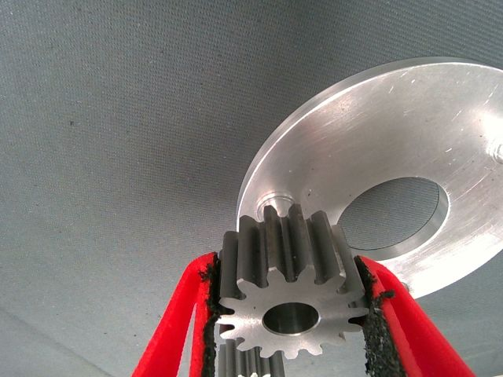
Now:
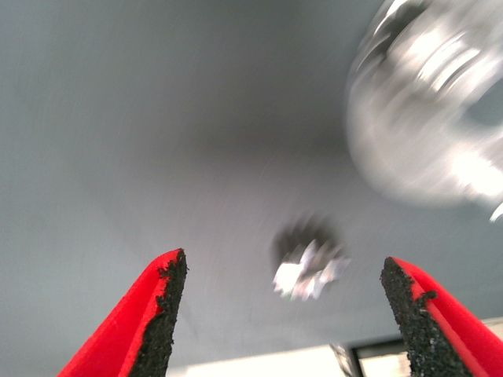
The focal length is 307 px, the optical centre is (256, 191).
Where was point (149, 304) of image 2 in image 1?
on the gripper
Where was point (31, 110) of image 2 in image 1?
out of view
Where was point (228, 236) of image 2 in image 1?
hidden
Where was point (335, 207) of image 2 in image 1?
hidden
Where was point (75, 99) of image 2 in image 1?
out of view
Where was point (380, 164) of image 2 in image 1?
hidden
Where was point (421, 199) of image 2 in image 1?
hidden
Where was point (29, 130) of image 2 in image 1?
out of view
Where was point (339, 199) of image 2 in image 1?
hidden
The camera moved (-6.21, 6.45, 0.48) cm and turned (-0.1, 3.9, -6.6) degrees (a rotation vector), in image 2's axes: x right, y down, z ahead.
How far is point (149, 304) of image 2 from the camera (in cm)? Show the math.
In image 1: it moves with the camera, so can't triangulate
Depth ≈ 7.2 cm
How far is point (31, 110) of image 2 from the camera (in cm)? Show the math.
In image 1: out of view, so can't triangulate
Depth ≈ 12.9 cm
